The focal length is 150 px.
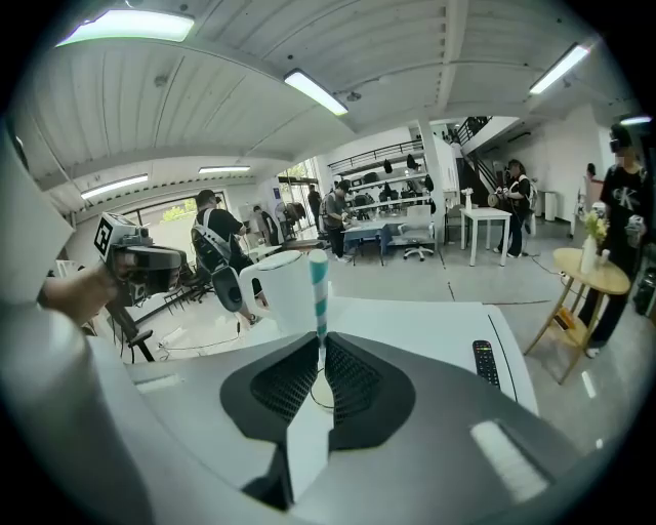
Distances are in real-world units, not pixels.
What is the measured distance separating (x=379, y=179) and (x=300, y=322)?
10.611 feet

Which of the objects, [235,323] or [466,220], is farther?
[466,220]

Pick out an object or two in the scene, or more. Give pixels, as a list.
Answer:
- straw (317,293)

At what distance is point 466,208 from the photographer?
194.6cm

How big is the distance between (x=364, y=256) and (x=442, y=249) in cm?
152.9

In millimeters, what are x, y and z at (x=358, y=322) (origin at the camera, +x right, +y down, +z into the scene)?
(100, 193, 457)

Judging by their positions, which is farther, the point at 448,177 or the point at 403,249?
the point at 448,177

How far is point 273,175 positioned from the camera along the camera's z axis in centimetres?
446.5

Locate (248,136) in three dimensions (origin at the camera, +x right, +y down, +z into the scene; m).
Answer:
(-1.473, -2.349, 2.323)

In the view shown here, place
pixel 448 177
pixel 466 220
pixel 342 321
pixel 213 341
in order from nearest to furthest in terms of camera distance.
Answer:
1. pixel 342 321
2. pixel 213 341
3. pixel 466 220
4. pixel 448 177

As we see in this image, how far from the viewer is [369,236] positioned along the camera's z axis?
2.41 meters

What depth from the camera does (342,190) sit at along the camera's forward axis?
104.47 inches

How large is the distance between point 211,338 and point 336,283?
2.01m

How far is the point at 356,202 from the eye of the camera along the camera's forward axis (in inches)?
123.83

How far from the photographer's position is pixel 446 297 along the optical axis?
143.4cm

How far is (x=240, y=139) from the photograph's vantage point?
7.628 feet

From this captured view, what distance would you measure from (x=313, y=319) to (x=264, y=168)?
545.0 centimetres

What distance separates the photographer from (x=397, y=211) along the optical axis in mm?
3096
